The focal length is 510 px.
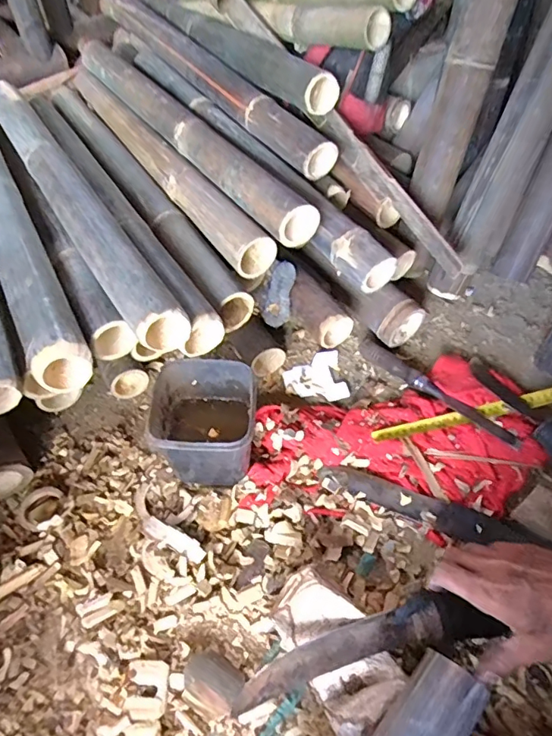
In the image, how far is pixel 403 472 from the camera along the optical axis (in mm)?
607

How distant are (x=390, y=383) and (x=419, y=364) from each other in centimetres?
5.6

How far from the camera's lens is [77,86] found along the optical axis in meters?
0.95

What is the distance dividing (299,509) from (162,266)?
1.086 feet

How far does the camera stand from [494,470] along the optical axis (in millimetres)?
602

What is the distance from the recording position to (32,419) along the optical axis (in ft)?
2.28

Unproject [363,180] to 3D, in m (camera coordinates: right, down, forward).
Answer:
(0.125, -0.268, 0.728)

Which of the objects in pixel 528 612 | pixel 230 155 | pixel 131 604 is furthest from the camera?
pixel 230 155

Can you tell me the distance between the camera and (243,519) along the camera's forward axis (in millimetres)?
589

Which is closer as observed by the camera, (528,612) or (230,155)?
(528,612)

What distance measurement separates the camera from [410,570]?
54.7 centimetres

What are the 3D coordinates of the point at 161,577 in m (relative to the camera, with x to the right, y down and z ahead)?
(-0.123, 0.226, 0.548)

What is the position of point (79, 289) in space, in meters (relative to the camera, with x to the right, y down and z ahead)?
(-0.227, -0.091, 0.590)

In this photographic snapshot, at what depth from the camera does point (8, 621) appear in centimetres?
53.9

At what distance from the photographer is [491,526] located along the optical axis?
0.56m

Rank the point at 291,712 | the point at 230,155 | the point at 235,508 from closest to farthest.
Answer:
1. the point at 291,712
2. the point at 235,508
3. the point at 230,155

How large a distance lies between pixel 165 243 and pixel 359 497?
39.8cm

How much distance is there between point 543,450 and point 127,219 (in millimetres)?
594

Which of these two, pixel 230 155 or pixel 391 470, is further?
pixel 230 155

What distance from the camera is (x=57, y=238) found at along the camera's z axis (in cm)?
65.2

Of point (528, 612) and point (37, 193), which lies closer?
point (528, 612)

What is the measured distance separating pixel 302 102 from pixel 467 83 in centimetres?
21.7

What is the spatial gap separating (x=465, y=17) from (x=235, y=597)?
2.302 feet
